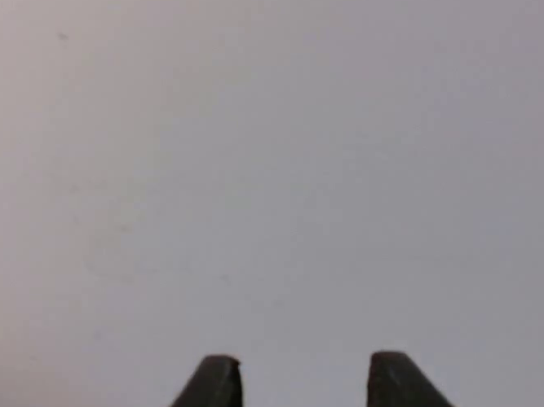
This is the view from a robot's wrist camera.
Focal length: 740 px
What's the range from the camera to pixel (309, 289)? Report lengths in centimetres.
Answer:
It's 63.1 centimetres away.
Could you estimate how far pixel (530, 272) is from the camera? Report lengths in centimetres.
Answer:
61.3 centimetres, roughly.
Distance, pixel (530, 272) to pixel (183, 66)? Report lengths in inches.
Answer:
Looks like 13.0 inches.
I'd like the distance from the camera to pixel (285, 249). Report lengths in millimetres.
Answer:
The camera is 624 millimetres from pixel (285, 249).
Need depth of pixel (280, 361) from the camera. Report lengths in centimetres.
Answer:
I'd estimate 64.8 centimetres.
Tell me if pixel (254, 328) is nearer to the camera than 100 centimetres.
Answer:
Yes
